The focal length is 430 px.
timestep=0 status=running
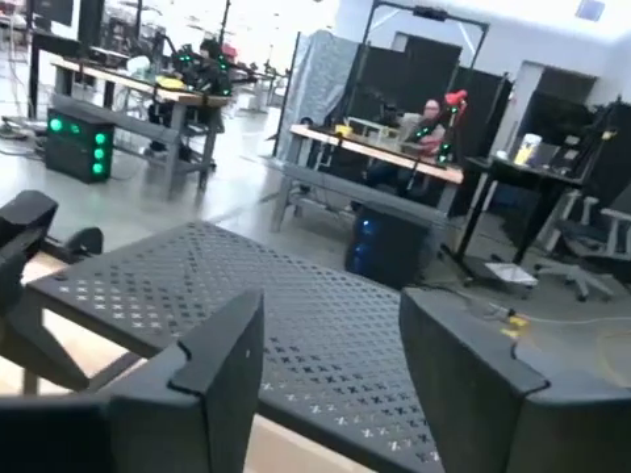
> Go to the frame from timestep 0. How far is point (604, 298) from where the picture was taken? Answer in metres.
3.60
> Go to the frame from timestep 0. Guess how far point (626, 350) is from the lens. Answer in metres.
2.84
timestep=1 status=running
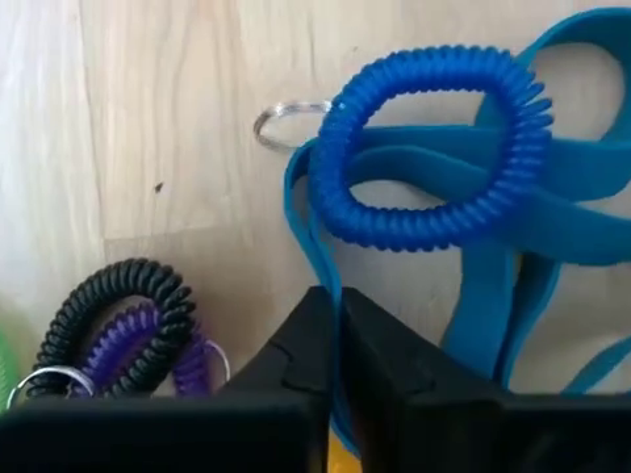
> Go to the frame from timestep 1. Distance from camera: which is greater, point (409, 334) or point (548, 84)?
point (548, 84)
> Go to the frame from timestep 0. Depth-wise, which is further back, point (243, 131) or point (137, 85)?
point (243, 131)
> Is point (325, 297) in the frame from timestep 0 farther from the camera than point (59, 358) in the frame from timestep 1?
Yes.
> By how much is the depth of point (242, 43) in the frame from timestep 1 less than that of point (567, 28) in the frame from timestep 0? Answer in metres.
3.76
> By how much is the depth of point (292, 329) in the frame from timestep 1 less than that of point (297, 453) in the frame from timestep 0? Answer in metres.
0.31
